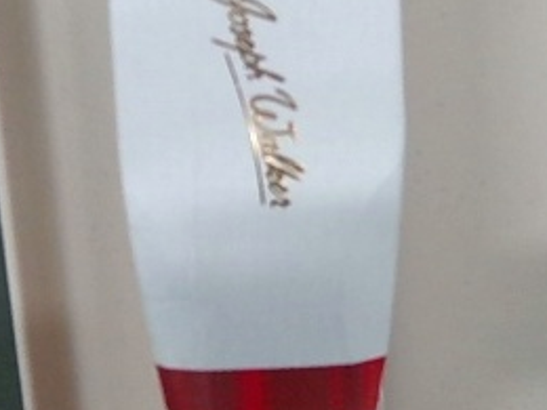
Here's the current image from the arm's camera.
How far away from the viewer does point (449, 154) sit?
Point (449, 154) sits about 20 centimeters away.
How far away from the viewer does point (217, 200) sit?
Point (217, 200) sits about 11 centimeters away.
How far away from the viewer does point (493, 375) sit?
Point (493, 375) sits about 20 centimeters away.
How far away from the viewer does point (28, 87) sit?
Point (28, 87) sits about 21 centimeters away.
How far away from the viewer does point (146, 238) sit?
Point (146, 238) sits about 11 centimeters away.
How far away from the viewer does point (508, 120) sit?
Point (508, 120) sits about 19 centimeters away.
